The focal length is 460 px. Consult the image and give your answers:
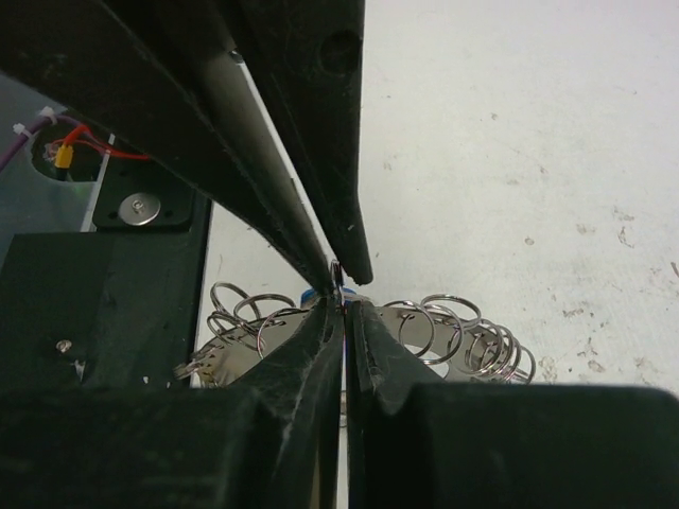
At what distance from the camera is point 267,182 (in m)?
0.105

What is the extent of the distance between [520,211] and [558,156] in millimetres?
77

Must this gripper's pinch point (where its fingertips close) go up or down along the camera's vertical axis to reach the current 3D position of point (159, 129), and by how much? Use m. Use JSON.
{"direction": "up", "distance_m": 0.041}

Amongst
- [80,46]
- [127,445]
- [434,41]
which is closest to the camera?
[127,445]

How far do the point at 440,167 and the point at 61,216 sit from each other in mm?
299

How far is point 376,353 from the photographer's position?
0.097m

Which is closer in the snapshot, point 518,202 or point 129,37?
point 129,37

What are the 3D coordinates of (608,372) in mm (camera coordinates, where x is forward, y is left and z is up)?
(293, -175, -77)

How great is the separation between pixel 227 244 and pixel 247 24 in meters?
0.276

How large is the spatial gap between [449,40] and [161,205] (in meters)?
0.339

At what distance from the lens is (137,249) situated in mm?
332

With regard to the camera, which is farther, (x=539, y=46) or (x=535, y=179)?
(x=539, y=46)

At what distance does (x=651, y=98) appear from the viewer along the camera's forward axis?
0.440 m

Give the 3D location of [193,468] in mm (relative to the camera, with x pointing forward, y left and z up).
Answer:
(33, 10, -15)

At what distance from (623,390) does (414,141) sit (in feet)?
1.262

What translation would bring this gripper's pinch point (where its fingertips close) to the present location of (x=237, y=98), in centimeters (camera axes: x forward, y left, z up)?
(-5.2, 2.3, 5.1)

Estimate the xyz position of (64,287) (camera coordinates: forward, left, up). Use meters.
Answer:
(0.314, 0.185, -0.022)

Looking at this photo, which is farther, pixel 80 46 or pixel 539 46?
pixel 539 46

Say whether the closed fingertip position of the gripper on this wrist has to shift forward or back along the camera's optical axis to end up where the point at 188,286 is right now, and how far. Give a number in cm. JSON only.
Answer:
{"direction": "forward", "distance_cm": 16.9}

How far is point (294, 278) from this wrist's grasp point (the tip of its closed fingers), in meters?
0.179

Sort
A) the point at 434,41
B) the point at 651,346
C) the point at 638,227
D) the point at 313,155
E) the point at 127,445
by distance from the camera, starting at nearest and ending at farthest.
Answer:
the point at 127,445, the point at 313,155, the point at 651,346, the point at 638,227, the point at 434,41

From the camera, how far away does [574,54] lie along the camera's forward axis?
1.551 feet

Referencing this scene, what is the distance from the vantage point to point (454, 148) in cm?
39.5

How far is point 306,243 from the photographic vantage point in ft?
0.405

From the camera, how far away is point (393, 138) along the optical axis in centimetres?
40.1

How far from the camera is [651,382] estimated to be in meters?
0.290

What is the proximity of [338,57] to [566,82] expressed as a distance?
0.452 meters
